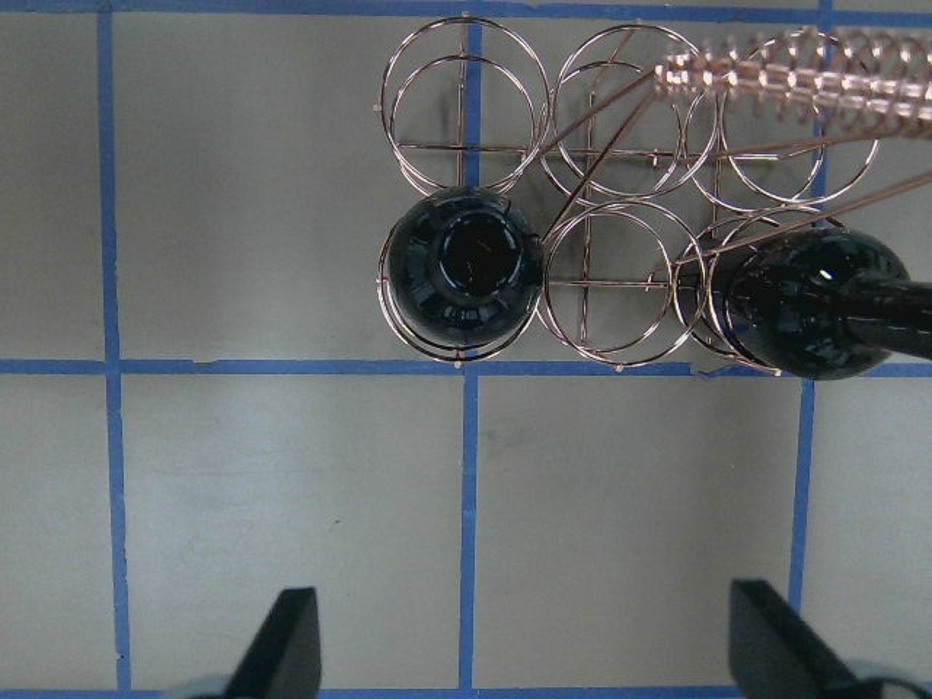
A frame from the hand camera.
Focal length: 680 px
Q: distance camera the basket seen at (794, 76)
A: About 5.5 in.
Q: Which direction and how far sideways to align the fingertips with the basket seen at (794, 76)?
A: 2.2 in right, roughly.
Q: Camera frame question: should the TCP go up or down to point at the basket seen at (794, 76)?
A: It's up.
